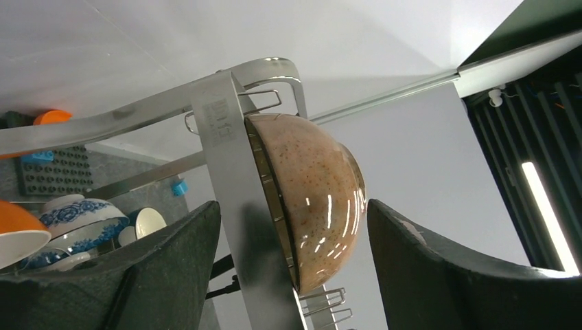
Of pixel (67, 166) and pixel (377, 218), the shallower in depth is pixel (377, 218).
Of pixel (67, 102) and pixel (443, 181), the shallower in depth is pixel (67, 102).
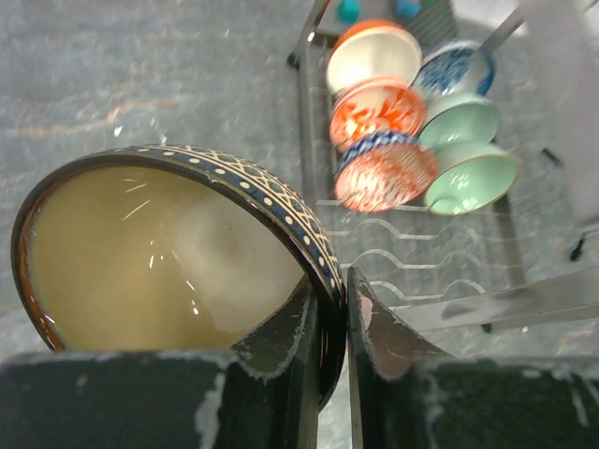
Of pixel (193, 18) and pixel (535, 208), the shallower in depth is pixel (193, 18).
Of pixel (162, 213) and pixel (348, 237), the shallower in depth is pixel (162, 213).
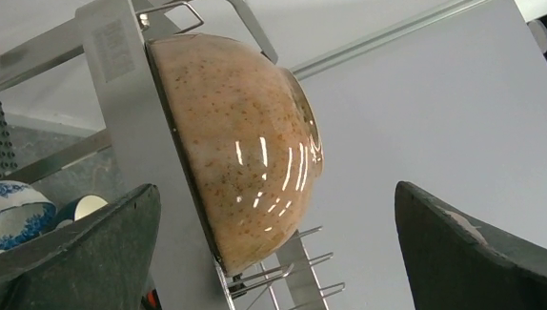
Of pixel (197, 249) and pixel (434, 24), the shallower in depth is pixel (197, 249).
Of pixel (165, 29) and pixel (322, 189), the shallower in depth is pixel (165, 29).
